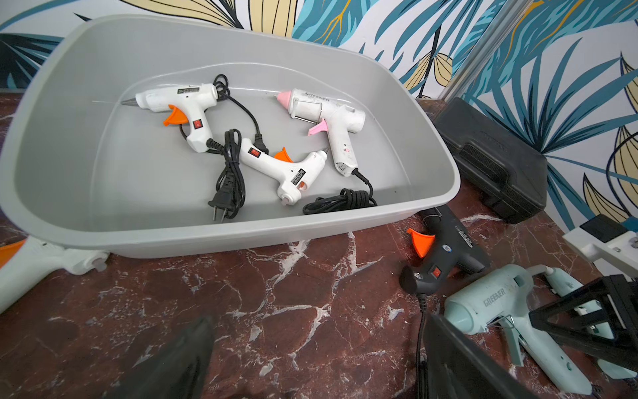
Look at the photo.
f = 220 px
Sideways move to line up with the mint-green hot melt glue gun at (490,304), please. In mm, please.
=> 213 mm to the right
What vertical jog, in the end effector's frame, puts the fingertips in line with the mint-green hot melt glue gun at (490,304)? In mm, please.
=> 146 mm down
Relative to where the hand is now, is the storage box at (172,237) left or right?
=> left
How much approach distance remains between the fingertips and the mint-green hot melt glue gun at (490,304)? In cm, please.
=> 12.8 cm
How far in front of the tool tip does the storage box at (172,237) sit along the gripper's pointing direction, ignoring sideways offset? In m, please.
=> 0.071 m
